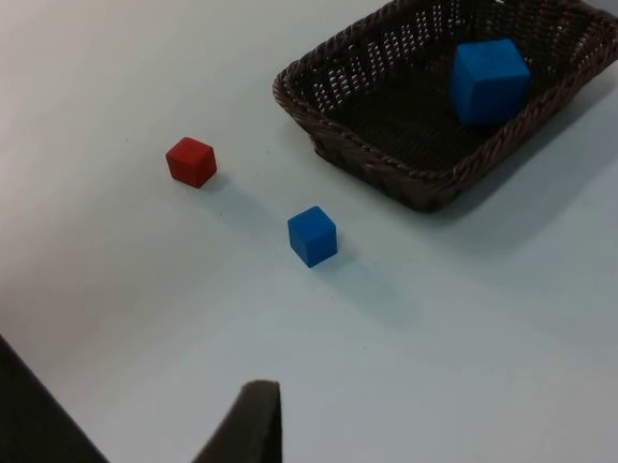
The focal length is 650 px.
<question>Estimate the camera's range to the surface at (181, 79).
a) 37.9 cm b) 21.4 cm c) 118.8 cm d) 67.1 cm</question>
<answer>d</answer>
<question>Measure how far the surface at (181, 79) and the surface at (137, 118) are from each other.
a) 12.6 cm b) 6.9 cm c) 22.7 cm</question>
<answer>b</answer>
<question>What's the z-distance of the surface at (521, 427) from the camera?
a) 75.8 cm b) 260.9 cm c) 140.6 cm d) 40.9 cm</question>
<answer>d</answer>
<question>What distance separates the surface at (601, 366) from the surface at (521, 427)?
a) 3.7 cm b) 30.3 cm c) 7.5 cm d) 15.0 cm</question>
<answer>c</answer>
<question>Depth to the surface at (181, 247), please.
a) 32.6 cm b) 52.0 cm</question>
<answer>b</answer>
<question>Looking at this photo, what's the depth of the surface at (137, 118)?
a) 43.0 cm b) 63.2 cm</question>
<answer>b</answer>
